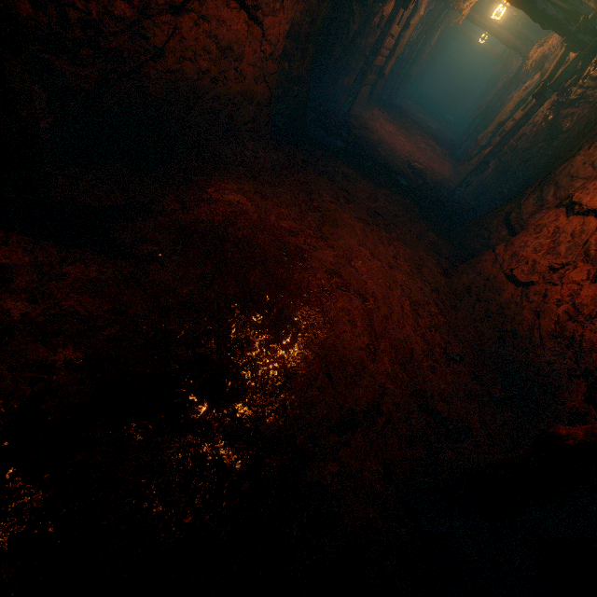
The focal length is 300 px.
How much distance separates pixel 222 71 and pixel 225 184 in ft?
5.35

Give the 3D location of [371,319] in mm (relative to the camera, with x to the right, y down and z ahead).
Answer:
(847, 243, 3453)

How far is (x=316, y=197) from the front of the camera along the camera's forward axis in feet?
16.6

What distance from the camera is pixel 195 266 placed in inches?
116

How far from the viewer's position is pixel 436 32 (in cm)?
1370

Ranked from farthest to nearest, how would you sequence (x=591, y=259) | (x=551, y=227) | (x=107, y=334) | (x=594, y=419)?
(x=551, y=227) → (x=591, y=259) → (x=594, y=419) → (x=107, y=334)

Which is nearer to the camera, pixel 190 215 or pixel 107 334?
pixel 107 334

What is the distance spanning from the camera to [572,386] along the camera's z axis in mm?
3139

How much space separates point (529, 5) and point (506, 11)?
25.5 feet

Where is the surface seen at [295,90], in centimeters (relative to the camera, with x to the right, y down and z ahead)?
(-6, -403, 579)

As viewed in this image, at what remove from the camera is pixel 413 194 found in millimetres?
6914

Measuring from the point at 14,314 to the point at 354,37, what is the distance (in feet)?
31.0

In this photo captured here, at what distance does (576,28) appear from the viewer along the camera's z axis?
6.19 m

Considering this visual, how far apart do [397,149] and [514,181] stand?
11.4 ft

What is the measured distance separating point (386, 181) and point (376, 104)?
7.71 m

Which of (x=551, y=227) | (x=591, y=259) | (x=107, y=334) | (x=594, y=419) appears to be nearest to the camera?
(x=107, y=334)

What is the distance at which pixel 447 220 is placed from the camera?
23.7ft

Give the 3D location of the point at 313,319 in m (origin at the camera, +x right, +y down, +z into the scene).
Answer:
(0.16, 0.22, 3.14)

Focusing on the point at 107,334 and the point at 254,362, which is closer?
the point at 107,334

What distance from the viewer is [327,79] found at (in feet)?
29.2

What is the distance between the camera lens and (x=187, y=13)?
10.7 feet

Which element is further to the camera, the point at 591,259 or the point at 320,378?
the point at 591,259

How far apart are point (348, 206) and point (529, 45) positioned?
38.9 feet
